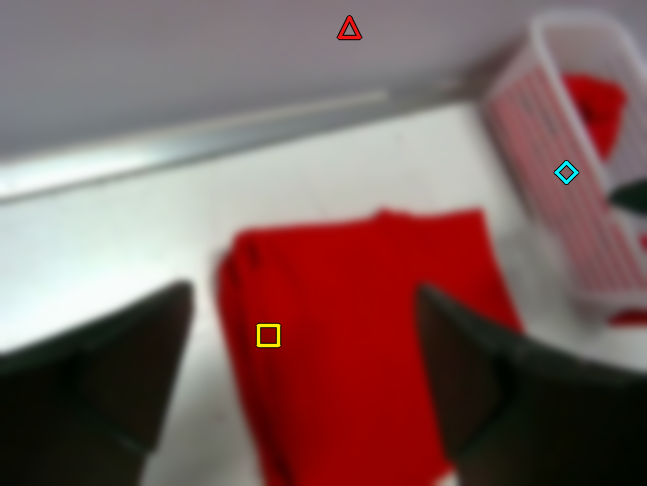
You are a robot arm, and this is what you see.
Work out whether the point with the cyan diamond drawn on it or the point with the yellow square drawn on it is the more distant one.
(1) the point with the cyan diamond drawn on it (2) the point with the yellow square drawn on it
1
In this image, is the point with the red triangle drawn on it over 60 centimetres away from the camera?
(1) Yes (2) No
2
